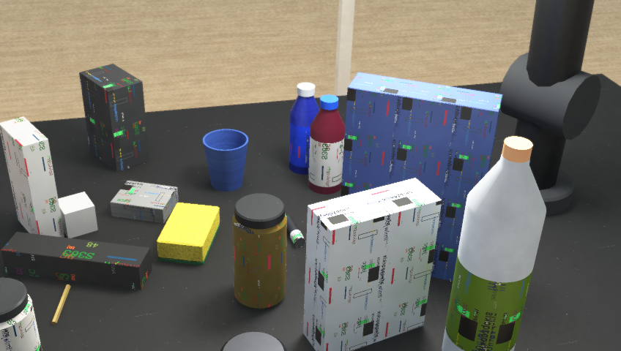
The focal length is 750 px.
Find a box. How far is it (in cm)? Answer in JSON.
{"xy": [369, 265], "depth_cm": 89.7}
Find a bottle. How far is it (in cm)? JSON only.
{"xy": [496, 254], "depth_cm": 82.8}
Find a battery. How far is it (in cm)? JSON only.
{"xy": [294, 232], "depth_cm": 115.1}
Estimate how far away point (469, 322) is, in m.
0.888
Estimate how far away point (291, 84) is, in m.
3.294
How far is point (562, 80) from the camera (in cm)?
114.3
